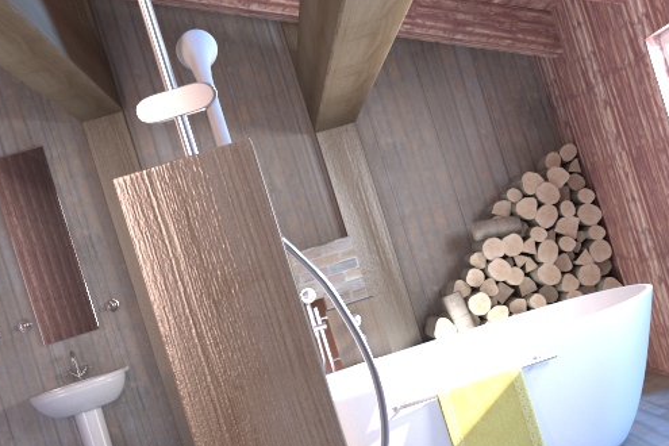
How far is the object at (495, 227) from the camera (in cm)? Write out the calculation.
Edge pixels: (471, 232), (525, 224)
Actual span ≈ 33.3 cm
Span in the image = √((525 - 471)² + (232 - 224)²) = 55 px
Focal length ≈ 1200 px
Depth = focal length · actual span / span in the image = 1200 · 33.3 / 55 = 726.5 cm
